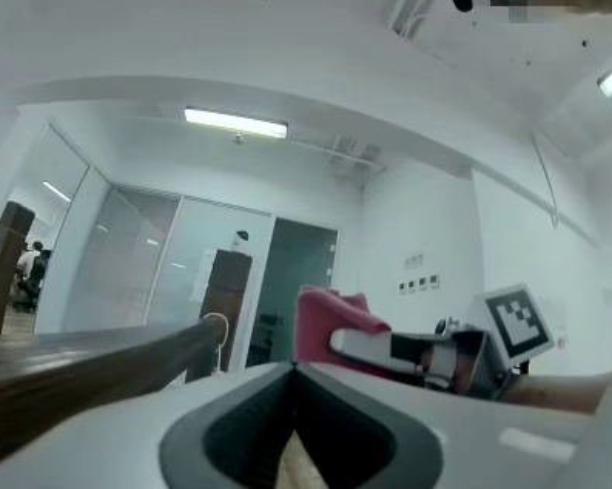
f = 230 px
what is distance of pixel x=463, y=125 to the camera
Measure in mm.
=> The camera is 1278 mm from pixel x=463, y=125.
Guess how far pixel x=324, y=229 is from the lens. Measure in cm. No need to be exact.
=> Roughly 302 cm.
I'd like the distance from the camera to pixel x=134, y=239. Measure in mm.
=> It's about 2498 mm away.
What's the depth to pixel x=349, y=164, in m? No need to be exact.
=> Somewhere near 3.06 m.
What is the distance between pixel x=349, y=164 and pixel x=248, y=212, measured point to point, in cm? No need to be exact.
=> Somewhere around 148 cm.
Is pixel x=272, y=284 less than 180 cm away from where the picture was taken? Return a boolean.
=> False
